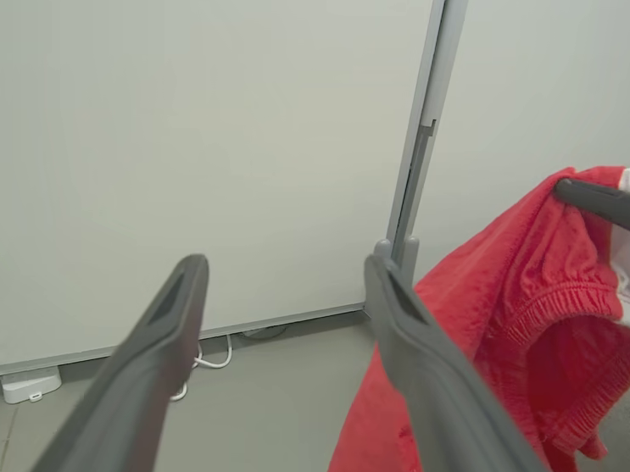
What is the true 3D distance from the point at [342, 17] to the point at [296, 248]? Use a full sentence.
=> From the point at [342, 17] to the point at [296, 248] it is 42.4 cm.
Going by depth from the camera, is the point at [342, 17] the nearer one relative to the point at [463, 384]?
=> no
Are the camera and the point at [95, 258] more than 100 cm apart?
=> no
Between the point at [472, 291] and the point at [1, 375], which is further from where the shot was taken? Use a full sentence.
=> Looking at the point at [1, 375] and the point at [472, 291], the one further back is the point at [1, 375].
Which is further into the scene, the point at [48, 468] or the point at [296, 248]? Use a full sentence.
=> Comparing the point at [48, 468] with the point at [296, 248], the object at greater depth is the point at [296, 248].
